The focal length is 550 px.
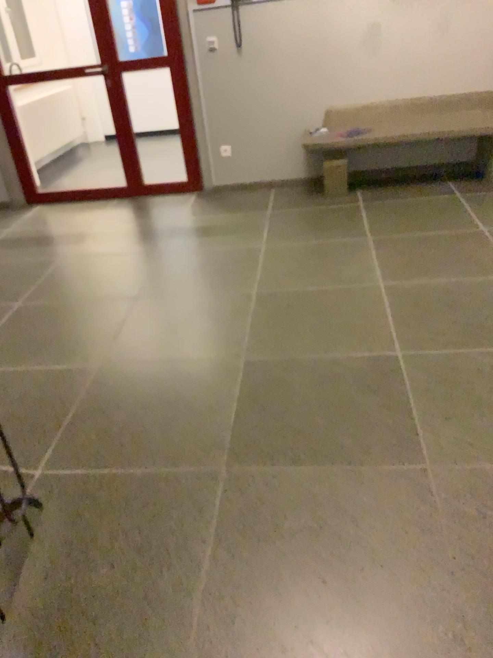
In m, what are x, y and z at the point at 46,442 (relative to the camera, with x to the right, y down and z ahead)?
(-0.78, 0.47, 2.16)

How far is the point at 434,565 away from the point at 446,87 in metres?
3.86

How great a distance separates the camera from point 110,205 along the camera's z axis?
4.78m

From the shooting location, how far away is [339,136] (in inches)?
164

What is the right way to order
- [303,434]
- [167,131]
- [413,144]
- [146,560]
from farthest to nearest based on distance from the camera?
[167,131], [413,144], [303,434], [146,560]

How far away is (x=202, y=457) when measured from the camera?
6.53 ft

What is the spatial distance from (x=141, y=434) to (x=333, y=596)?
975 millimetres

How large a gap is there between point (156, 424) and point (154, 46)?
11.8 ft

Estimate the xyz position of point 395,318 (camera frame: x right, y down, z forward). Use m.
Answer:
(0.72, -0.02, 2.65)

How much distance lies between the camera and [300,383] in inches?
90.4

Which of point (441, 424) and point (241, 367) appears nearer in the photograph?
point (441, 424)

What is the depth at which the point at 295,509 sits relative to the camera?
5.70ft

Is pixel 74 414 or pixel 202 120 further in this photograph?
pixel 202 120

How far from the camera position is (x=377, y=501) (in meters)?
1.72

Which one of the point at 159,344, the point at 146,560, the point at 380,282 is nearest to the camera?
the point at 146,560

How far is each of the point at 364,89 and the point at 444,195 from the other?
3.49 feet

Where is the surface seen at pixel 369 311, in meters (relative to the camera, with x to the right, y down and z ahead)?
(0.62, -0.05, 2.74)

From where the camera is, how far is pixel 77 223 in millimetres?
4477

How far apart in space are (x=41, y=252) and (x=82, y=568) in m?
2.88

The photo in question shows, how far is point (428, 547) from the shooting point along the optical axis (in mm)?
1557

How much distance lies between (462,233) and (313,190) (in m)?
1.46

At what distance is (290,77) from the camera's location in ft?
14.2

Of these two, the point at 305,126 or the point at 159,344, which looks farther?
the point at 305,126
